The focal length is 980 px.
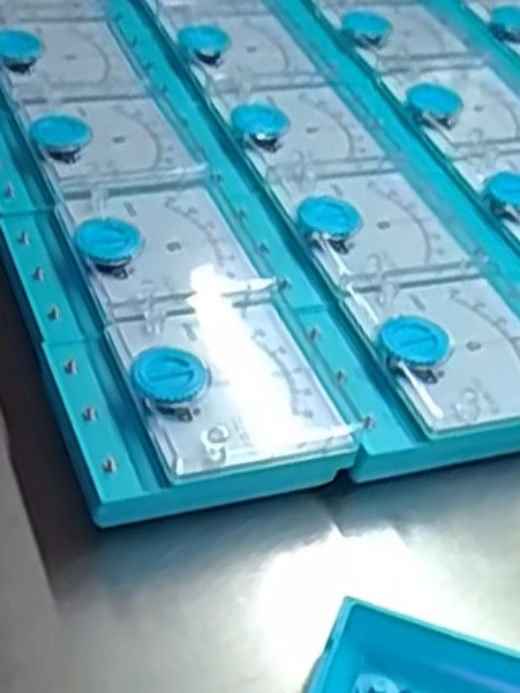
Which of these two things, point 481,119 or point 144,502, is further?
point 481,119

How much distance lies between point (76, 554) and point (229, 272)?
0.535 ft

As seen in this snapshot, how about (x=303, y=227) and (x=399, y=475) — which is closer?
(x=399, y=475)

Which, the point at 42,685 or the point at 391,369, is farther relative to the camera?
the point at 391,369

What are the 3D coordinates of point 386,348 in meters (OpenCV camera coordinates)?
(0.057, 0.002, 0.455)

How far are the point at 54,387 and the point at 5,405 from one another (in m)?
0.03

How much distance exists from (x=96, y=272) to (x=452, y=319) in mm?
171

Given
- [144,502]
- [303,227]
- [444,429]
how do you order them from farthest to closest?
[303,227] → [444,429] → [144,502]

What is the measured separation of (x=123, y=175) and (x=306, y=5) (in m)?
0.27

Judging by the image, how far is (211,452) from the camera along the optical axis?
38.7cm

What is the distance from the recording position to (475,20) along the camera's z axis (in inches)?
29.82

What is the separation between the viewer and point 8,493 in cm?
41.1

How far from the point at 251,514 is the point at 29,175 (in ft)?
0.77

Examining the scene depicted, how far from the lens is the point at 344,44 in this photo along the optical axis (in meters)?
0.69

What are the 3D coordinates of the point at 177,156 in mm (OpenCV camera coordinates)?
(-46, -101, 558)

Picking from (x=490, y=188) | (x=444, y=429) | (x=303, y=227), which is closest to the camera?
(x=444, y=429)

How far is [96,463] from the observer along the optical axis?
0.39m

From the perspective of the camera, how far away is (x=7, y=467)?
42.2 cm

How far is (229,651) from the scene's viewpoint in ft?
1.20

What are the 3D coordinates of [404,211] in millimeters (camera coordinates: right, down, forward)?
(77, -70, 554)

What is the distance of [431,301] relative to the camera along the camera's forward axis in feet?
1.62

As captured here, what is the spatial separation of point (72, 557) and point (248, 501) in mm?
79

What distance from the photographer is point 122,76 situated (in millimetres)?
615
